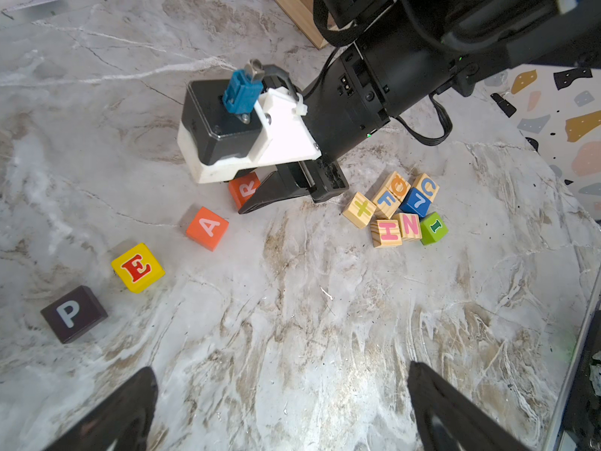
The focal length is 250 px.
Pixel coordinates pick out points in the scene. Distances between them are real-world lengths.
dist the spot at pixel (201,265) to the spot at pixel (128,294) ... 6.3 cm
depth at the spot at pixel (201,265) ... 23.5 cm
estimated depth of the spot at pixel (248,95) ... 12.3 cm
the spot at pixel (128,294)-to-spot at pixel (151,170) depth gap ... 3.7 cm
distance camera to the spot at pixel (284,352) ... 24.0 cm
